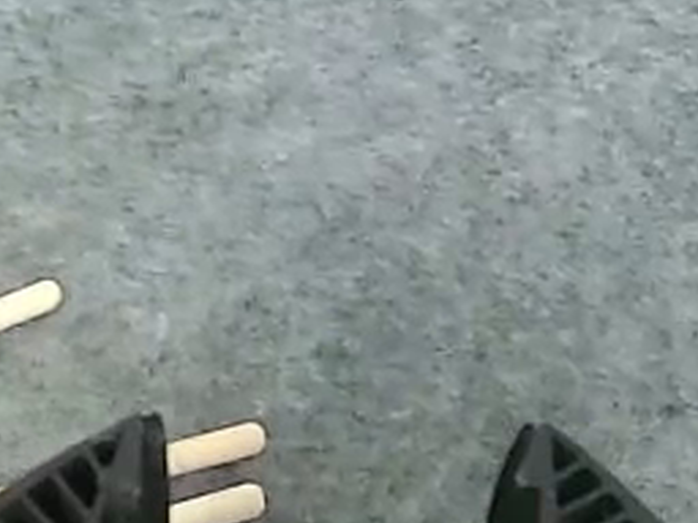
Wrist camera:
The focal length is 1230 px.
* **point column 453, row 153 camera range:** 0.23 m
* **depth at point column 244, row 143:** 0.22 m
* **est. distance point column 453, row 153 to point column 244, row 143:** 0.04 m
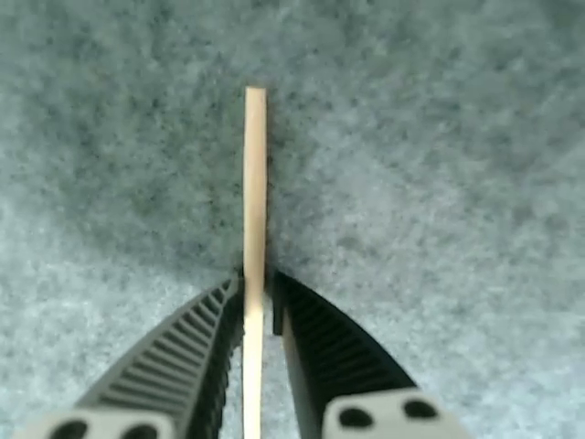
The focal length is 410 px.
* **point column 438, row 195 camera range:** 0.11 m
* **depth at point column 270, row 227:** 0.12 m
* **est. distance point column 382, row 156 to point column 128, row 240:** 0.08 m
